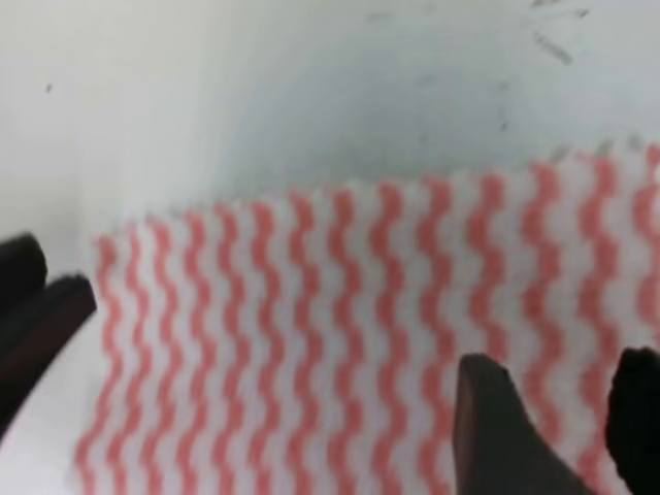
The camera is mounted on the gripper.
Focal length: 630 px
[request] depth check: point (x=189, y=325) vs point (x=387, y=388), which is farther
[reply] Point (x=189, y=325), by depth.
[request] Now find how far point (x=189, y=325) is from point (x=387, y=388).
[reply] It comes to 0.078 metres.
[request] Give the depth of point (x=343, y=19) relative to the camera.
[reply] The camera is 0.214 metres from point (x=343, y=19).
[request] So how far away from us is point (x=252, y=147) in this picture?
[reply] It's roughly 0.226 metres from the lens.
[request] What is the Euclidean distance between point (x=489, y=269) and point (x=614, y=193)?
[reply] They're about 0.039 metres apart.
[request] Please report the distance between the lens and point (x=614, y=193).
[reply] About 0.171 metres from the camera.
